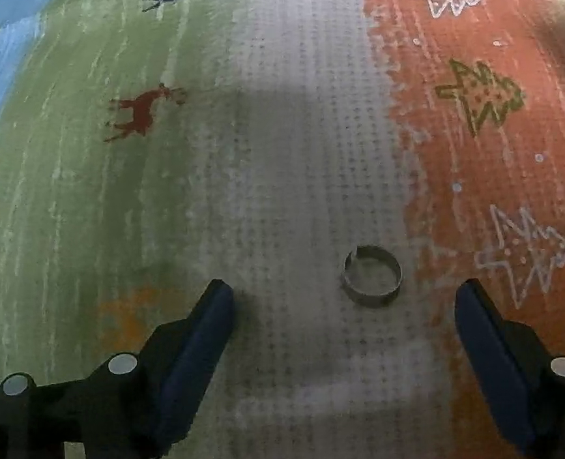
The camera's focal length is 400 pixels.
Distance from camera: which is greater, the surface at (539, 395) or the surface at (173, 280)?
the surface at (173, 280)
Is the separation between the surface at (399, 349) and the camera under 22 cm?
yes
Quick one: depth of the surface at (539, 393)?
around 6.3 cm
For my depth test, please say which of the surface at (561, 15) and the surface at (210, 368) is the farther object.
the surface at (561, 15)
